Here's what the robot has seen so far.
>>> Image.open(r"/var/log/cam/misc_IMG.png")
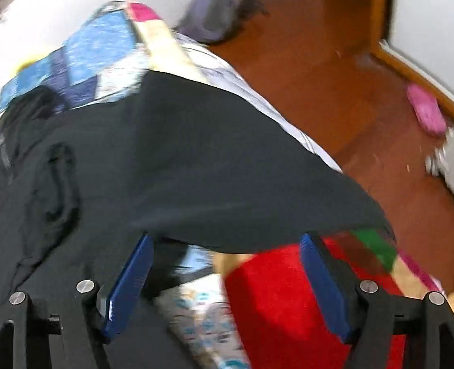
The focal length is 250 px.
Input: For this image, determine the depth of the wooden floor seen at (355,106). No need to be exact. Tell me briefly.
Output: 32 inches, roughly.
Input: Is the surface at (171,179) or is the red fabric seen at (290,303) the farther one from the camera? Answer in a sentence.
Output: The farther one is the surface at (171,179).
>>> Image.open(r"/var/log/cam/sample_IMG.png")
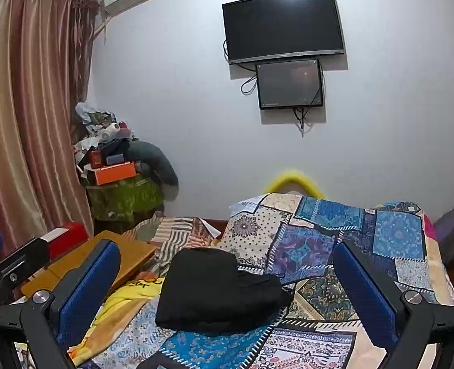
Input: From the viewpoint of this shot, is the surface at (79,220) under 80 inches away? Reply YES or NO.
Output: YES
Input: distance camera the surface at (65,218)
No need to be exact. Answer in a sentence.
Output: I'd estimate 59 inches.
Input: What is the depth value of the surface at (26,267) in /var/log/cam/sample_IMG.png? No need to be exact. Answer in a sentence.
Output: The surface at (26,267) in /var/log/cam/sample_IMG.png sits about 4 inches away.
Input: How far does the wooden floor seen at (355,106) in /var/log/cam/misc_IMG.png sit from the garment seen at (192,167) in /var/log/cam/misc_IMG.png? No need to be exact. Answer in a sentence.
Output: I get 32 inches.
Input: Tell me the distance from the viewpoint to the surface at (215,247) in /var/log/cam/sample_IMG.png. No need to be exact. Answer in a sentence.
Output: The surface at (215,247) in /var/log/cam/sample_IMG.png sits about 32 inches away.
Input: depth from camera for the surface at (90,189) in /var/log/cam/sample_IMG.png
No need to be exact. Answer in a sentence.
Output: That's 62 inches.
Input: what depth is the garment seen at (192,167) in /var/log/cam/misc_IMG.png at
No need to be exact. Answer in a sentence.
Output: That's 8 inches.
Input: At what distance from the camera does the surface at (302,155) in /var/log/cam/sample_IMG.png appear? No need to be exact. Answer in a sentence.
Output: The surface at (302,155) in /var/log/cam/sample_IMG.png sits about 60 inches away.
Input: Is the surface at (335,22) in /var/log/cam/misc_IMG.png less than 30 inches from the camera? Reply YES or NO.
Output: NO
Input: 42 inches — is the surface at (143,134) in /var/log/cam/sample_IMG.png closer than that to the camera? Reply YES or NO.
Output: NO
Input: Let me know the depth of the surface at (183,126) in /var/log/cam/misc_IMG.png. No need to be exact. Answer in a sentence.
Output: The surface at (183,126) in /var/log/cam/misc_IMG.png sits about 9 inches away.
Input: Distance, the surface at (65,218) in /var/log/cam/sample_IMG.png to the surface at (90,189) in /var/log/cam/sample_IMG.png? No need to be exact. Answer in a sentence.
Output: The distance is about 12 inches.
